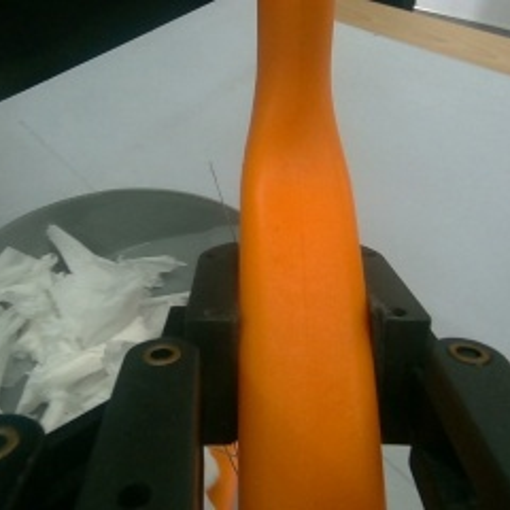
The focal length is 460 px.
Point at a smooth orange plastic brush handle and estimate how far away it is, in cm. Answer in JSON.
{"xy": [311, 440], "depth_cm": 7.2}
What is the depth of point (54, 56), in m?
0.489
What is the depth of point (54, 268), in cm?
24.2
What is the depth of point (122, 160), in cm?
34.3
